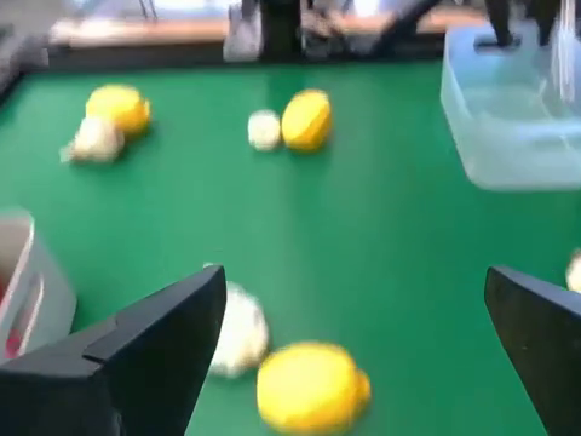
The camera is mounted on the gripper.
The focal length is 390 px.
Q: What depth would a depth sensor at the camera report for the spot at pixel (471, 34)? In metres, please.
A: The depth is 0.454 metres.
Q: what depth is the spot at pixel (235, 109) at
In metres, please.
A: The camera is 0.506 metres from the spot at pixel (235, 109).
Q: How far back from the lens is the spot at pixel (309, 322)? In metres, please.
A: 0.301 metres.
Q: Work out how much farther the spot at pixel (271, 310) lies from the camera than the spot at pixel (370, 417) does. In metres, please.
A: 0.060 metres behind.
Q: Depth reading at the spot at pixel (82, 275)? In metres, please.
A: Somewhere near 0.348 metres.
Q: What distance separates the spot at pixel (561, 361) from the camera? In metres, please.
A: Approximately 0.075 metres.
